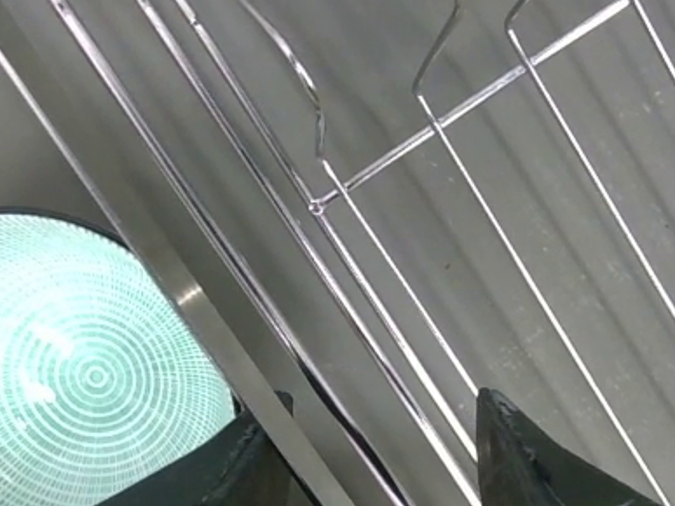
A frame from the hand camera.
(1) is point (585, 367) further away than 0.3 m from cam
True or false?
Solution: False
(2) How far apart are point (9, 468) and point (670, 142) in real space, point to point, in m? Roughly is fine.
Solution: About 0.23 m
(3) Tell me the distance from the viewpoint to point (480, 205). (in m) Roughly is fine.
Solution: About 0.21 m
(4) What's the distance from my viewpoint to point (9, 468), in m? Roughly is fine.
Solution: About 0.21 m
